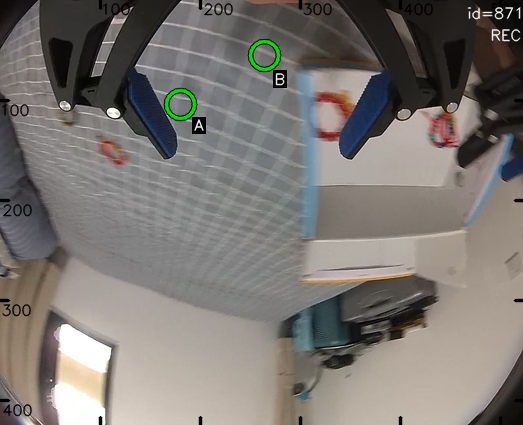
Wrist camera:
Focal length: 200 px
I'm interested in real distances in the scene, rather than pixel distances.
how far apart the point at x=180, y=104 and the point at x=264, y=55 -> approx. 0.146 meters
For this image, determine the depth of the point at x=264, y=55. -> approx. 0.201 meters
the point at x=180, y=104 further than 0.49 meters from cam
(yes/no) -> no
